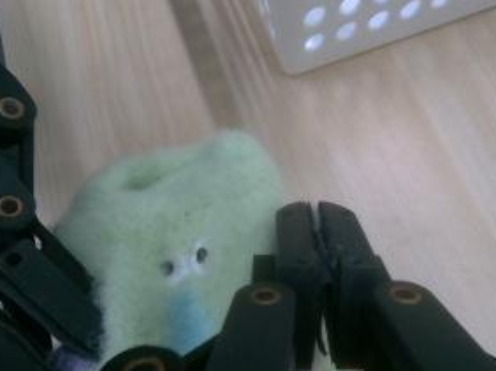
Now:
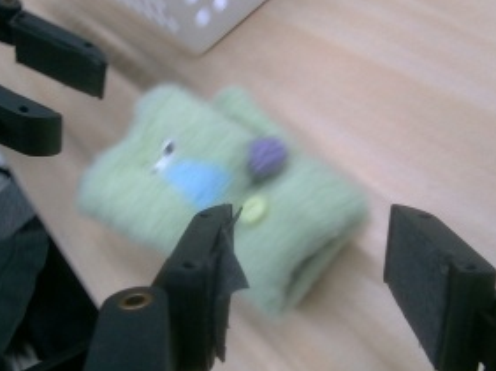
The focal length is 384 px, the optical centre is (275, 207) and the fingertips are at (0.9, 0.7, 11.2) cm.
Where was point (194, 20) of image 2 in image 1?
[303, 41]
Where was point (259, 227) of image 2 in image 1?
out of view
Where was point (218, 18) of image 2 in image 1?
[331, 47]
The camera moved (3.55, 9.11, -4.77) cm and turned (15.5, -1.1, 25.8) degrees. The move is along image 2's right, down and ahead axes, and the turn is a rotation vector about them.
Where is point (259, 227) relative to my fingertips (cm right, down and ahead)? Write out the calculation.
In image 1: out of view, so can't triangulate
Estimated depth ≈ 13.0 cm
Right of the camera = (x - centre x) · depth / focal length = (259 - 275) · 13.0 / 384 = -0.5 cm
Down from the camera = (y - centre y) · depth / focal length = (227 - 207) · 13.0 / 384 = 0.7 cm
Offset = (right, down, depth) - fingertips = (-0.5, 0.7, 13.0) - (0.9, 0.7, 11.2) = (-1.4, 0.0, 1.8) cm
Between the fingers? no
